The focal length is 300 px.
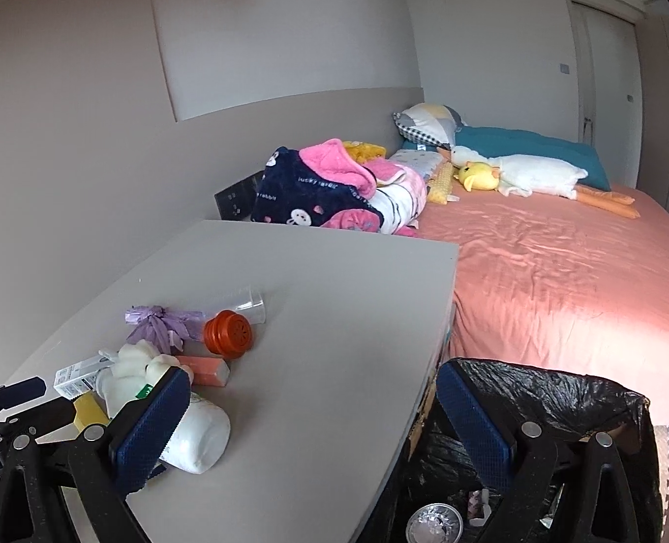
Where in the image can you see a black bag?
[559,424]

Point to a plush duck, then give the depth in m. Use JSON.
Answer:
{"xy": [510, 176], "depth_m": 1.247}

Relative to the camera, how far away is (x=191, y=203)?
1.826 feet

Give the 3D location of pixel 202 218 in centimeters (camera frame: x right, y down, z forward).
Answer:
(-27.7, -11.5, 59.2)

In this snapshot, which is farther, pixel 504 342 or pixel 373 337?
pixel 504 342

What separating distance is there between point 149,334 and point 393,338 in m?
0.237

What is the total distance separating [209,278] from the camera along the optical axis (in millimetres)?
389

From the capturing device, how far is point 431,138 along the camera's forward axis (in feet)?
5.280

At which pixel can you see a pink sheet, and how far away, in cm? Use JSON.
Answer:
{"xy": [559, 286], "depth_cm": 69.0}

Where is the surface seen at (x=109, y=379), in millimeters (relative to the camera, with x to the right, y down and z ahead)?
(-193, 93, 195)

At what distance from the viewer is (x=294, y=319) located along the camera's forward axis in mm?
303

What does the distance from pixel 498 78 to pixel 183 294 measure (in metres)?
2.939

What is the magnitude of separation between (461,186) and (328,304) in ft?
4.180

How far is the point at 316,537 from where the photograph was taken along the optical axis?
129 mm

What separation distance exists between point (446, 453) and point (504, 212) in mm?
1027

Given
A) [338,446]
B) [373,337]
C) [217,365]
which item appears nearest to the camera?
[338,446]

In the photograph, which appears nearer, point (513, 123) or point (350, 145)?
point (350, 145)

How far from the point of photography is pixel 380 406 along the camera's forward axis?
0.687 feet

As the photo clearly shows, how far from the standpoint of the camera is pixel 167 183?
0.496 metres

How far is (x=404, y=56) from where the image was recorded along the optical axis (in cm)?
180.6

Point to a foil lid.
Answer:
(434, 534)
